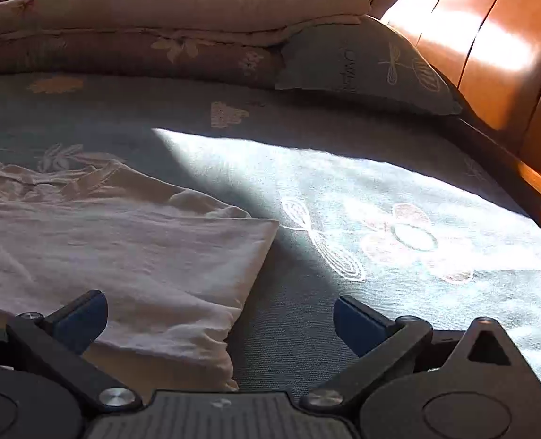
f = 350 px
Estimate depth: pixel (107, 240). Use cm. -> I'd say 24.9 cm.
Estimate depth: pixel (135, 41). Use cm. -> I'd say 72.8 cm.
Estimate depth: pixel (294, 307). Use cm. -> I'd say 24.1 cm.
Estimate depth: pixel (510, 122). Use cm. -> I'd say 56.6 cm.
